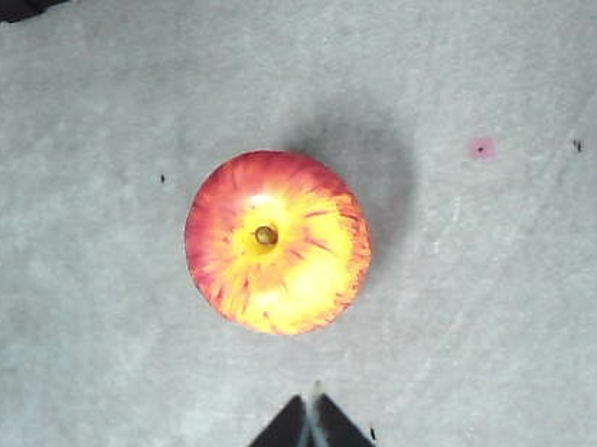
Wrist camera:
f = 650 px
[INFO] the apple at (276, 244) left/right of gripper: Left.
